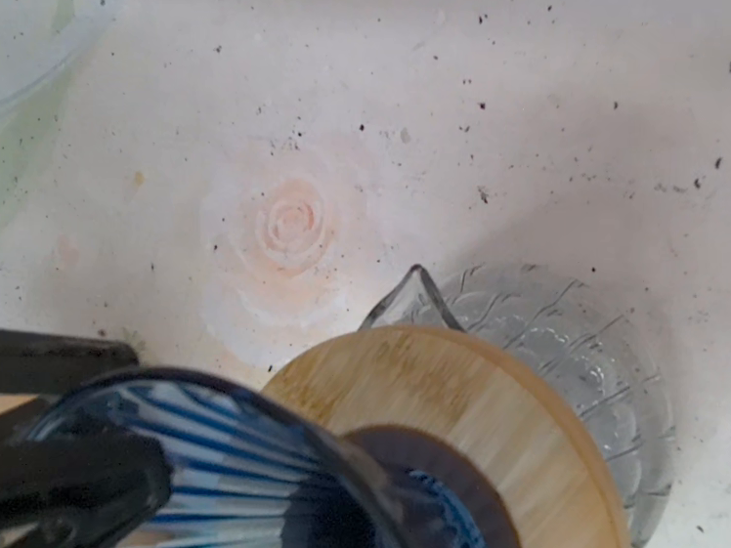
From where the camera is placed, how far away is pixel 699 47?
20.3 cm

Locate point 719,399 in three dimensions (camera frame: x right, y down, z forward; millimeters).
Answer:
(120, 40, 202)

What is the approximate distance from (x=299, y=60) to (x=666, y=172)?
0.157m

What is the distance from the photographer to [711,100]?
0.201 m

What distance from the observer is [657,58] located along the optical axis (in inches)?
8.28

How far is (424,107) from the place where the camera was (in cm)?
25.7

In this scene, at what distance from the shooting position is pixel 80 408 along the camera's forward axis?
0.123 m

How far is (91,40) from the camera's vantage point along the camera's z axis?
348 mm

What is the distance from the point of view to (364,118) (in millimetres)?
271

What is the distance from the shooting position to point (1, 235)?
387mm

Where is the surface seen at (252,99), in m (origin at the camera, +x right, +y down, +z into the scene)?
(-0.045, -0.069, 0.300)

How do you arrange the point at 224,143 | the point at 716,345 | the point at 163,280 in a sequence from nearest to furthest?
the point at 716,345
the point at 224,143
the point at 163,280

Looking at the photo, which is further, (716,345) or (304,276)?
(304,276)

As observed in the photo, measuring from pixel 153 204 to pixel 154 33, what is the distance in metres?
0.072

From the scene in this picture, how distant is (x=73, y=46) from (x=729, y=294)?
0.318 meters

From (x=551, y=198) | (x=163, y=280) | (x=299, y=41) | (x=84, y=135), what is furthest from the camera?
(x=84, y=135)

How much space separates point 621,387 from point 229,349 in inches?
6.89

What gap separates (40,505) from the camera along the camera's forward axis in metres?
0.105

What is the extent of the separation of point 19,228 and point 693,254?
1.093 ft

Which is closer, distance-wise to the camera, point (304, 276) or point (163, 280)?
point (304, 276)

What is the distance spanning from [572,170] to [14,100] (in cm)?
29.4

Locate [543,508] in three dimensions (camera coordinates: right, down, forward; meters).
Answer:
(0.036, 0.044, 0.124)

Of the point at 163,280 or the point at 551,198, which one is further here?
the point at 163,280
